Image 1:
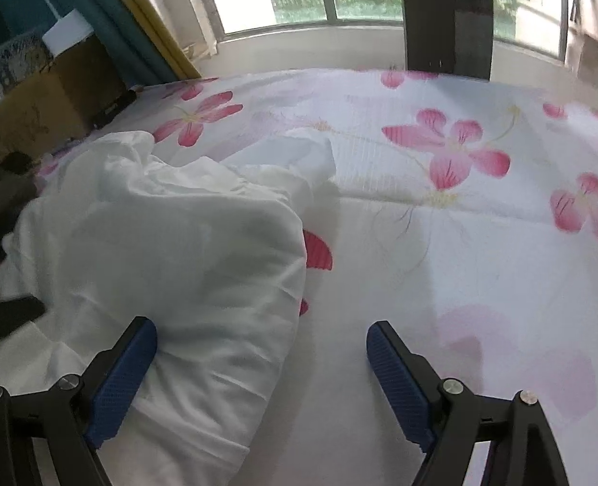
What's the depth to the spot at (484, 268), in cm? 13.1cm
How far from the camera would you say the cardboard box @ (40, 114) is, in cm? 26.7cm
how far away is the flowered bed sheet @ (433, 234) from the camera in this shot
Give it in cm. 15.0cm
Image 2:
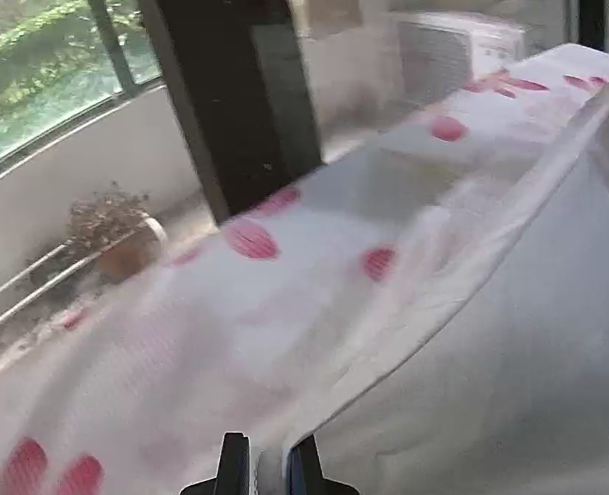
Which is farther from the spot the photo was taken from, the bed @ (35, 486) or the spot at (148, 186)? the spot at (148, 186)
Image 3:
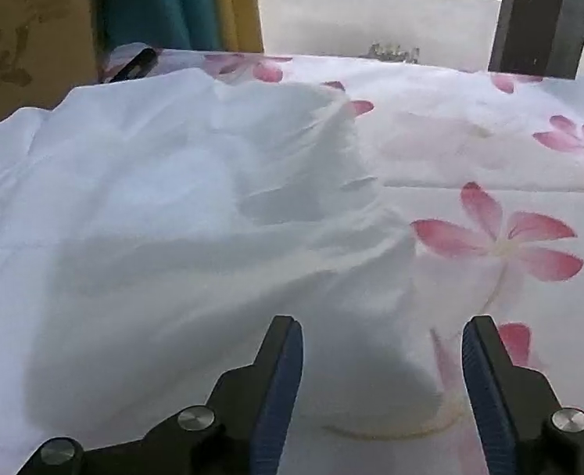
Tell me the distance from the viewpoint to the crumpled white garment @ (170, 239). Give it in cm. 19.1cm
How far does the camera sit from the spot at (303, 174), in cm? 22.6cm
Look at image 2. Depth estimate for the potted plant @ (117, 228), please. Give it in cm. 137.5cm
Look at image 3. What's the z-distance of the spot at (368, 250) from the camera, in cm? 19.0cm
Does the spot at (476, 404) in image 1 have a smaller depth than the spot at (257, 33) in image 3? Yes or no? yes
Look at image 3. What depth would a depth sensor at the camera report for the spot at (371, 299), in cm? 17.0cm
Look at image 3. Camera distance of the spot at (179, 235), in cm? 19.3cm
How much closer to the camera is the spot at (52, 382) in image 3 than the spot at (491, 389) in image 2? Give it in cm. 2.7cm
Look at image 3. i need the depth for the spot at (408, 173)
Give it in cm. 32.7cm
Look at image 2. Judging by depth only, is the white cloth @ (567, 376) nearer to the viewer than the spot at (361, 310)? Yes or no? yes
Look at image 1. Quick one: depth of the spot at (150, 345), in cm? 9.8cm
